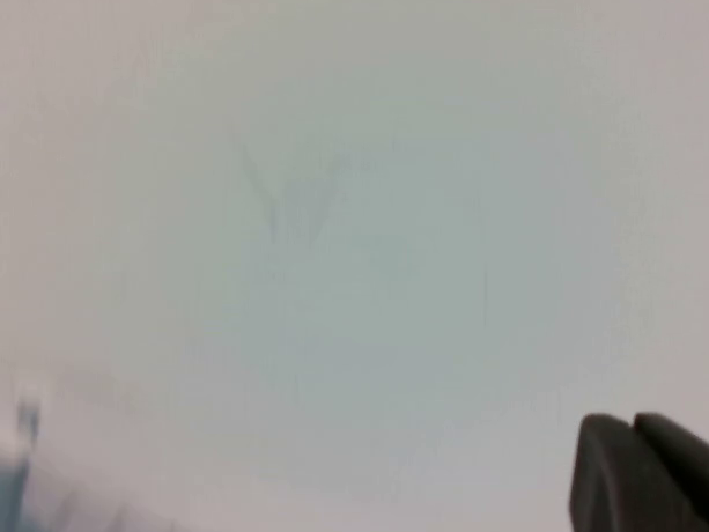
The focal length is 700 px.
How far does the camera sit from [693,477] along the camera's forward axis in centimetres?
9.2

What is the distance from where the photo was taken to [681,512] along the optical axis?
0.083 metres

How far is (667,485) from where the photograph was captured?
89 mm

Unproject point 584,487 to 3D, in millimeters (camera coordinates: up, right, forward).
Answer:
(-35, 36, 111)

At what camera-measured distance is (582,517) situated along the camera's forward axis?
0.111m

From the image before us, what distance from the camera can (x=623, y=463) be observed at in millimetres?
94

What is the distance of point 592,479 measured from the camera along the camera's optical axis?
105 mm

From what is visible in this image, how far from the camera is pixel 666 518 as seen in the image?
81mm

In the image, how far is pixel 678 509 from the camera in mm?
83

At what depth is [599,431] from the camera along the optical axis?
0.107 metres
